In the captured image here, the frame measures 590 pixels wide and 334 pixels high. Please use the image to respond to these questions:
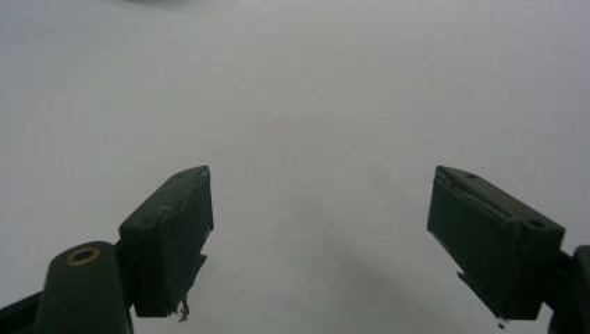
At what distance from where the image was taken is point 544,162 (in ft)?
0.542

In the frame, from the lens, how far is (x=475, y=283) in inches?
3.01

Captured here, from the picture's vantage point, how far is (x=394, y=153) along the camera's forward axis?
16.7cm

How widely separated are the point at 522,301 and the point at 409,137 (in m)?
0.117

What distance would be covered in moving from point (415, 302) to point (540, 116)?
0.475ft

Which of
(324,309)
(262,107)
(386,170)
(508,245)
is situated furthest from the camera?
(262,107)

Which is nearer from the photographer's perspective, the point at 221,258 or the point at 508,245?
the point at 508,245

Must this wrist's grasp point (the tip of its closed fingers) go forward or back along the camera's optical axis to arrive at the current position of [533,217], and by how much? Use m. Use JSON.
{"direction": "back", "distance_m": 0.047}

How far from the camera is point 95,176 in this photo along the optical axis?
15.7cm

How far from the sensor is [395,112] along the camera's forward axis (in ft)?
0.601

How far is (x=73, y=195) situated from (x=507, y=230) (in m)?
0.179

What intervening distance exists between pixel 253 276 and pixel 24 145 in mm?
149

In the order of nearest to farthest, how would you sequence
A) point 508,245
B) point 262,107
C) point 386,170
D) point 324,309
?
point 508,245 < point 324,309 < point 386,170 < point 262,107

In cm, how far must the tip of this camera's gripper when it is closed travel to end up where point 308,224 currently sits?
3.8

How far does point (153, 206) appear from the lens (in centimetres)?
7.2

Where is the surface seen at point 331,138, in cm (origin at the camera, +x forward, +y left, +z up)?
(17.2, -2.1, 1.6)

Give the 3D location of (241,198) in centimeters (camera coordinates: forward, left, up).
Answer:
(15.1, 2.6, -1.6)

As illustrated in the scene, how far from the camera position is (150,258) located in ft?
0.215

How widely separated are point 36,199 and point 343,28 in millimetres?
220

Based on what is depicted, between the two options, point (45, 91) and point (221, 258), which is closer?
point (221, 258)

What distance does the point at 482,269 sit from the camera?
0.241ft

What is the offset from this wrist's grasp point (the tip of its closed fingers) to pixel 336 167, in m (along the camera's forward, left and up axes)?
(0.049, -0.013, 0.006)

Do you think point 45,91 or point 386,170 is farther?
point 45,91

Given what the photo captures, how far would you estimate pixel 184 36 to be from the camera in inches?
8.74

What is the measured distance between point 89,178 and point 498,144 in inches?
8.82

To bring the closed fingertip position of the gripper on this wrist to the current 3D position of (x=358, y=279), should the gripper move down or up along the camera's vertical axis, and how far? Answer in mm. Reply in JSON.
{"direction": "down", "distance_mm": 42}

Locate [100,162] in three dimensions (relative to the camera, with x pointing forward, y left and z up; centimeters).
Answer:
(16.1, 10.4, 0.2)
